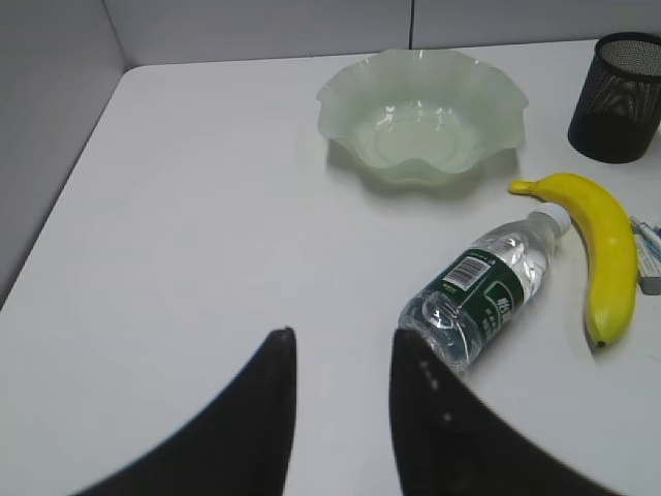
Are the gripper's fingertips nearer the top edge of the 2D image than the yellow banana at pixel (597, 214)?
No.
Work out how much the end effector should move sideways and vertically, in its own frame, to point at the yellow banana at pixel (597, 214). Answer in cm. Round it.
Aligning the claw with the yellow banana at pixel (597, 214) in the gripper frame takes 22 centimetres right and 7 centimetres down.
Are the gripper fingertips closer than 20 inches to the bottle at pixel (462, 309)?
yes
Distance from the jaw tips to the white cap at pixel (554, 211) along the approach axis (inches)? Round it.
Roughly 13 inches ahead of the tips.
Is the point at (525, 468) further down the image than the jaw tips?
Yes.
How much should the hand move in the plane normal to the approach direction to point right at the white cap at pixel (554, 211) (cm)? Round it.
In gripper coordinates, pointing the fingers straight at the white cap at pixel (554, 211) calls for a shift of 19 centimetres right and 7 centimetres down.
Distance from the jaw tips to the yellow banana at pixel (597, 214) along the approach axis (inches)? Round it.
About 12 inches.
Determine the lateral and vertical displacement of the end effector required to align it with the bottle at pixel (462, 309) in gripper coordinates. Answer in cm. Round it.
The sideways and vertical offset from the gripper's axis to the bottle at pixel (462, 309) is 9 centimetres right and 10 centimetres down.
